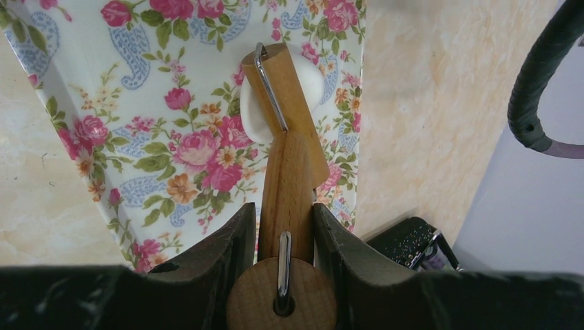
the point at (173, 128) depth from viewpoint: 7.7 inches
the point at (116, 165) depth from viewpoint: 7.3 inches
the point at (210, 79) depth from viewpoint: 7.7 inches
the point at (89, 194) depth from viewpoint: 7.4 inches
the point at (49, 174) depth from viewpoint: 6.7 inches
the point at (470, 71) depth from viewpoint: 14.7 inches
